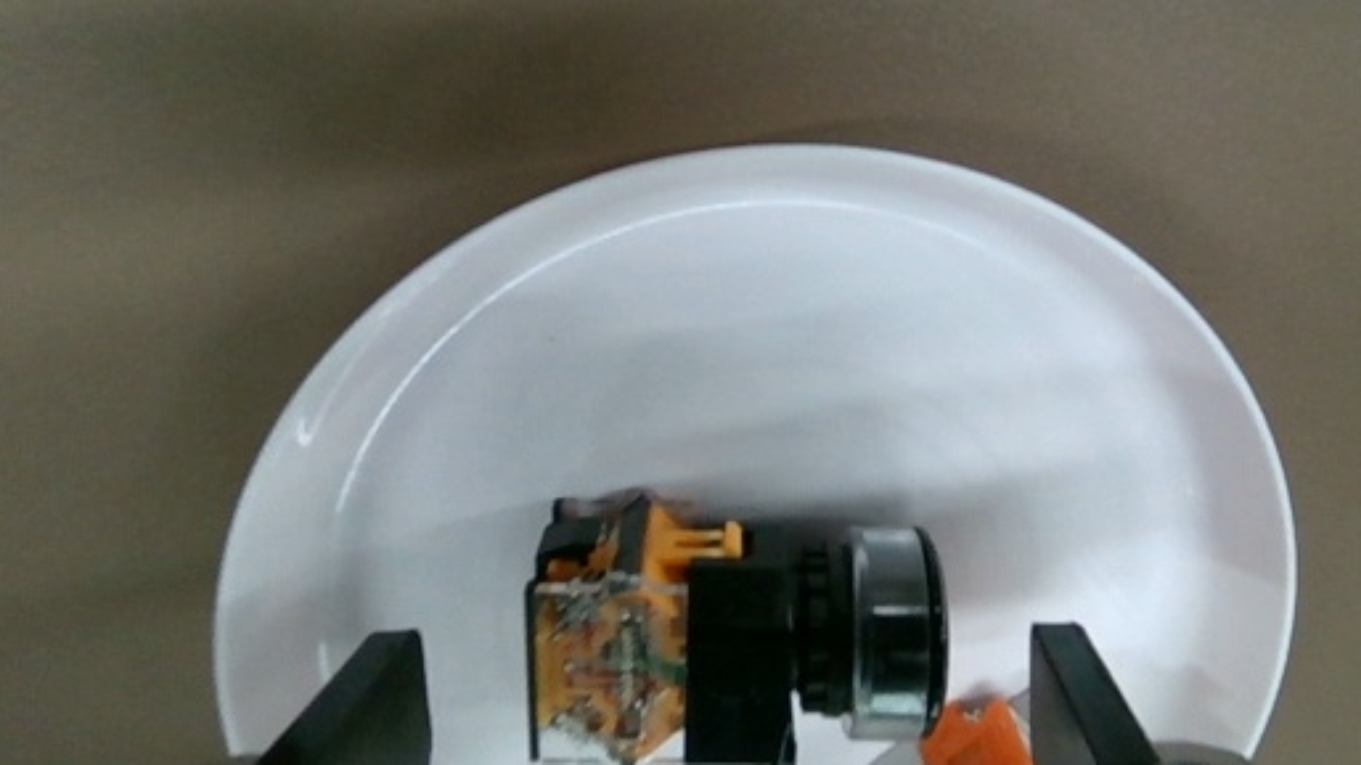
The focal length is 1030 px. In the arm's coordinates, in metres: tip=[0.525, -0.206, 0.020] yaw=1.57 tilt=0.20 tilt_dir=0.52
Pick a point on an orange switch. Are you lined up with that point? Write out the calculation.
Orange switch: at (737, 655)
Going straight down, the gripper lands at: (726, 637)
Error right in the image ≈ 0.001 m
Error up in the image ≈ -0.003 m
Image right, in the arm's axes = (cos(yaw), sin(yaw)) = (cos(1.57), sin(1.57)) = (0.001, 1.000)
Image up, in the arm's axes = (-sin(yaw), cos(yaw)) = (-1.000, 0.001)
Move = error right · image right + error up · image up = 0.001 · (0.001, 1.000) + (-0.003) · (-1.000, 0.001) = (0.003, 0.001) m
New position = tip + move = (0.525, -0.206) + (0.003, 0.001) = (0.528, -0.205) m
Distance to move = √(0.003² + 0.001²) = 0.003 m
Lined up (within 0.02 m)? 0.003 < 0.02, so yes
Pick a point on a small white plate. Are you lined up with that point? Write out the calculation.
Small white plate: at (737, 297)
Going straight down, the gripper lands at: (726, 637)
Error right in the image ≈ 0.004 m
Error up in the image ≈ 0.051 m
Image right, in the arm's axes = (cos(yaw), sin(yaw)) = (cos(1.57), sin(1.57)) = (0.001, 1.000)
Image up, in the arm's axes = (-sin(yaw), cos(yaw)) = (-1.000, 0.001)
Move = error right · image right + error up · image up = 0.004 · (0.001, 1.000) + 0.051 · (-1.000, 0.001) = (-0.051, 0.004) m
New position = tip + move = (0.525, -0.206) + (-0.051, 0.004) = (0.474, -0.202) m
Distance to move = √((-0.051)² + 0.004²) = 0.051 m
Lined up (within 0.02 m)? 0.051 ≥ 0.02, so no
